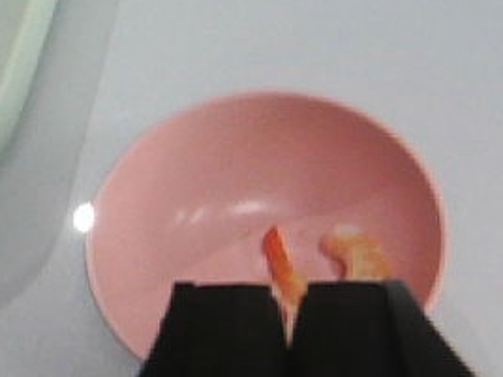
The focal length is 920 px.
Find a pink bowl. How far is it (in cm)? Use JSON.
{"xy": [243, 164], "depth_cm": 39.7}
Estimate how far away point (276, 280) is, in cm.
38.0
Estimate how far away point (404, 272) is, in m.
0.364
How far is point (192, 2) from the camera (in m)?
0.505
